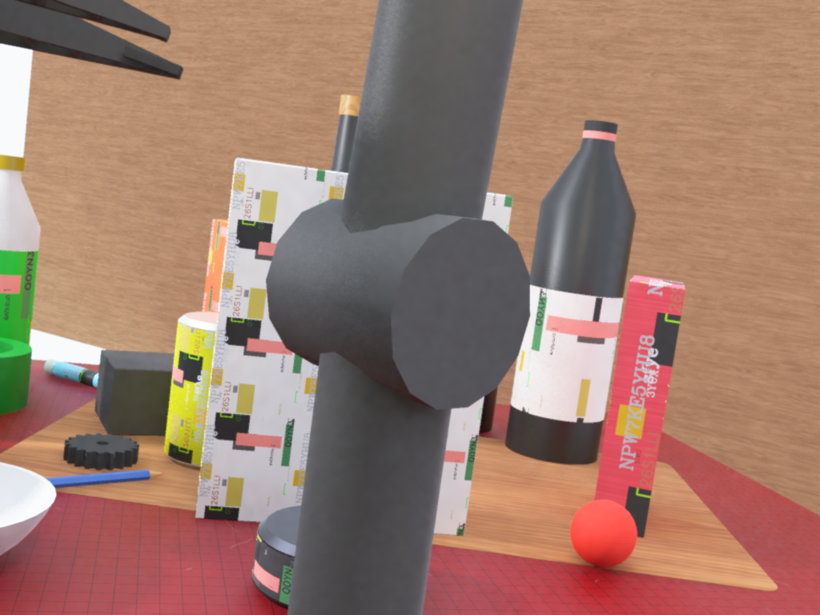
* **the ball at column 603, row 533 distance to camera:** 613 mm
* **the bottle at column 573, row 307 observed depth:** 868 mm
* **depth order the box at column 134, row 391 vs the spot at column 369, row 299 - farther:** the box at column 134, row 391
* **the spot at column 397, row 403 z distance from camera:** 344 mm
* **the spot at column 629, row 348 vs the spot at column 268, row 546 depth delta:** 185 mm
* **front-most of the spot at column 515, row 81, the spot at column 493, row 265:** the spot at column 493, row 265
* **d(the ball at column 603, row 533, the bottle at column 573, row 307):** 293 mm
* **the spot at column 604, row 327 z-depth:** 877 mm
